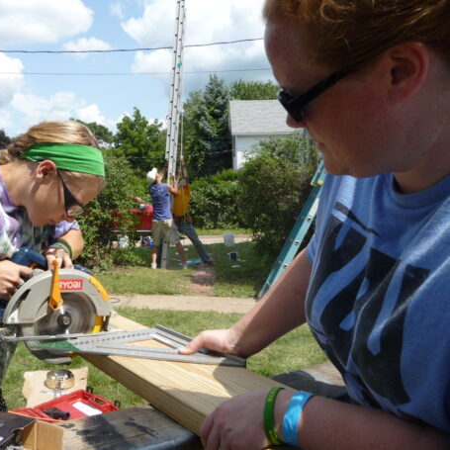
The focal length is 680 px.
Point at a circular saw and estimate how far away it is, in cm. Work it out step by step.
Pixel: (56, 308)
Edges: (4, 323), (106, 293)
Span in pixels = √((106 - 4)² + (323 - 293)²) = 106 px
True span ≈ 24.3 cm
Distance = focal length · true span / span in pixels = 680 · 24.3 / 106 = 155.9 cm
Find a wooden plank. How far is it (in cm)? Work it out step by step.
Pixel: (179, 383)
Edges: (82, 355), (282, 385)
Span in pixels = √((282 - 82)² + (385 - 355)²) = 202 px
True span ≈ 41.7 cm
Distance = focal length · true span / span in pixels = 680 · 41.7 / 202 = 140.4 cm
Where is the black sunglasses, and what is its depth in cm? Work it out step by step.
Pixel: (308, 95)
Edges: (285, 109), (349, 70)
Span in pixels = √((349 - 285)² + (109 - 70)²) = 75 px
True span ≈ 12.1 cm
Distance = focal length · true span / span in pixels = 680 · 12.1 / 75 = 109.7 cm
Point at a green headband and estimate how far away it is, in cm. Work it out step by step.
Pixel: (67, 156)
Edges: (23, 151), (103, 163)
Span in pixels = √((103 - 23)² + (163 - 151)²) = 81 px
True span ≈ 19.9 cm
Distance = focal length · true span / span in pixels = 680 · 19.9 / 81 = 167.1 cm
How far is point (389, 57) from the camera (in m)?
1.007
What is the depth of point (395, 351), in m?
1.025
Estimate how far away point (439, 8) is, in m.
0.973
